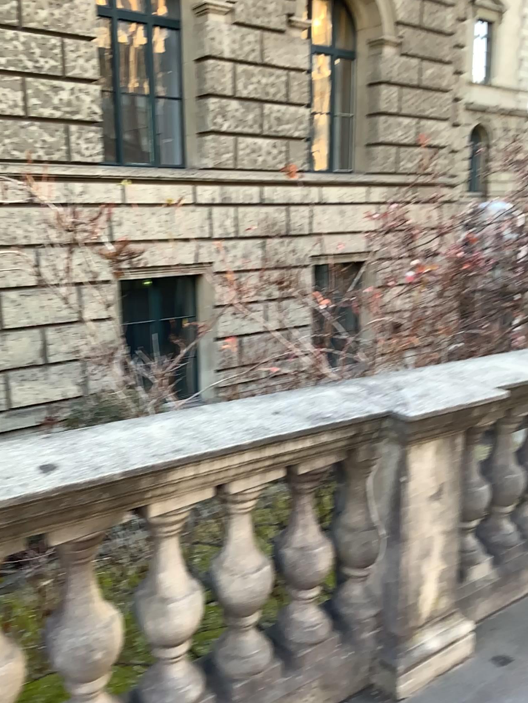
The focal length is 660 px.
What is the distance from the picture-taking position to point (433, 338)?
2861 millimetres

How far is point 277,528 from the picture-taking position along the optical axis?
2.19 metres

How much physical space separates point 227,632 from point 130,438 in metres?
0.81

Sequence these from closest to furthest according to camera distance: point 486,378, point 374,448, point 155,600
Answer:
1. point 155,600
2. point 374,448
3. point 486,378

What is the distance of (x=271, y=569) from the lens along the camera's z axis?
2.14 meters

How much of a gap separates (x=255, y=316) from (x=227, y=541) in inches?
58.2

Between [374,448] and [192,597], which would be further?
[374,448]

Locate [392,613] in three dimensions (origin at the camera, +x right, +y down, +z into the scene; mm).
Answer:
(447, 907, 2316)

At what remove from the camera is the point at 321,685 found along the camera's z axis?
7.22 feet

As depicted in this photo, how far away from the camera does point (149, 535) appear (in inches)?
72.9

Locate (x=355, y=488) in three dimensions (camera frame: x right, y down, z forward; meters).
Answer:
(0.32, 0.48, 2.31)

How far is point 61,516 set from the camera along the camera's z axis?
1.54 metres

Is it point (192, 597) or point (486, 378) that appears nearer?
point (192, 597)

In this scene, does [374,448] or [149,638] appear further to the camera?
[374,448]

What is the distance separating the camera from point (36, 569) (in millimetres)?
2205

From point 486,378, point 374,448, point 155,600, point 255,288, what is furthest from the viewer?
point 255,288

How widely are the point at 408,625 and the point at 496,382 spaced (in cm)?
91

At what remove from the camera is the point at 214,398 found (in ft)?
7.89

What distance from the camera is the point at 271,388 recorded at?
2508 mm

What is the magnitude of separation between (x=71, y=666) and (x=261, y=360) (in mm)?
1514

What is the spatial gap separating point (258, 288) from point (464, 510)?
1.39 meters

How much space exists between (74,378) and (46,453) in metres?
1.21

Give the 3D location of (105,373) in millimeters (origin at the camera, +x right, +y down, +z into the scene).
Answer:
(-601, 81, 2503)
